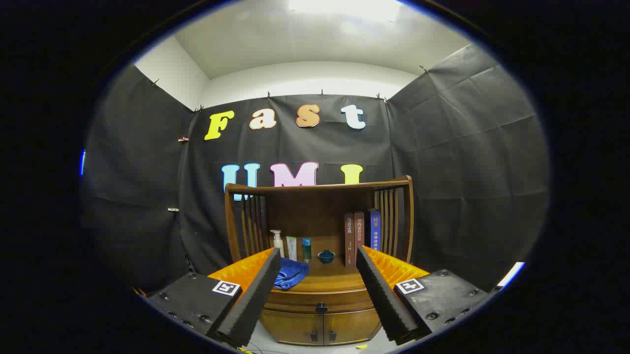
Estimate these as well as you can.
range to the desk located at (x=334, y=280) (cm):
45.7
range to the blue cloth located at (x=291, y=273) (cm):
43.6
range to the drawer located at (x=321, y=300) (cm):
36.0
